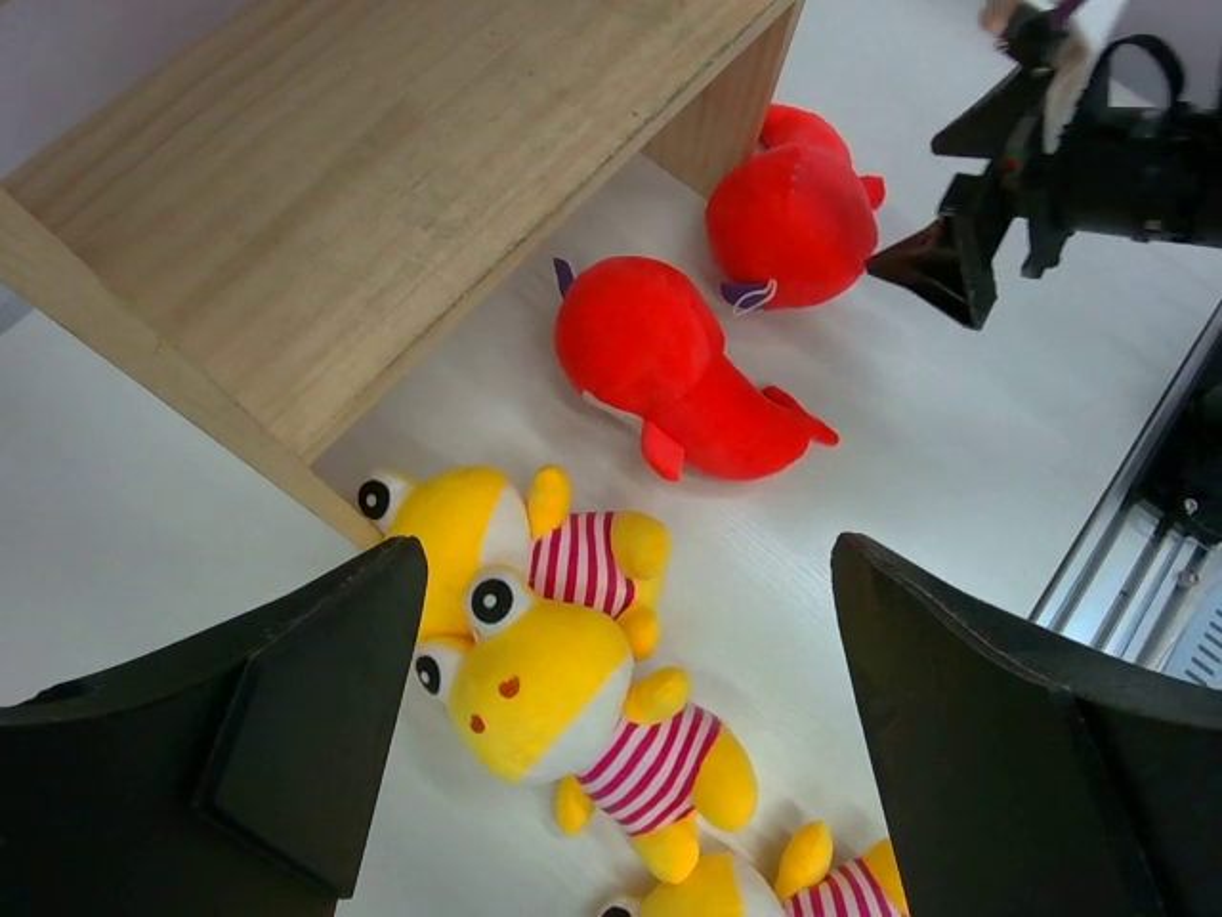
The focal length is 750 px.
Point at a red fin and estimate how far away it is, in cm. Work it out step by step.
Pixel: (663, 453)
Edge pixels: (642, 432), (680, 470)
Span in the image = sqrt((680 - 642)^2 + (470 - 432)^2) = 54 px
Physical span ≈ 3.5 cm
Depth = focal length * physical span / span in the image = 750 * 3.5 / 54 = 48.6 cm
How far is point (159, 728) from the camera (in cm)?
6.7
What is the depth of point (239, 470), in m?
0.52
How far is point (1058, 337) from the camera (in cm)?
60.0
